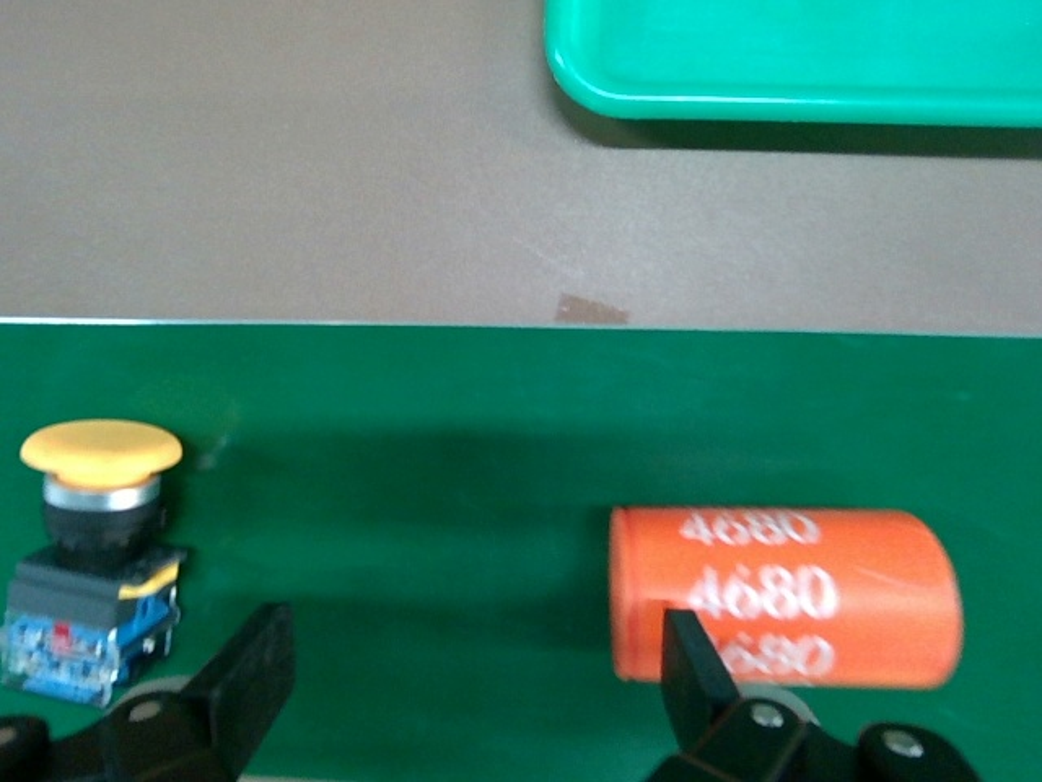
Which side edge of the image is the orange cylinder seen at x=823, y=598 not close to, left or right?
left
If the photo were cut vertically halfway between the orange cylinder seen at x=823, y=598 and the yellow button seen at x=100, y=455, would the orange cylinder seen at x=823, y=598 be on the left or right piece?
right
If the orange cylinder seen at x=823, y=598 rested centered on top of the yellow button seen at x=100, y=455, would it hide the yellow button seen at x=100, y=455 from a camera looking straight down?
yes
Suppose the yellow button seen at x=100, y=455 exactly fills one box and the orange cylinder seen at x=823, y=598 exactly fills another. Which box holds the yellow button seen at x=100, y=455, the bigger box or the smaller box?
the smaller box
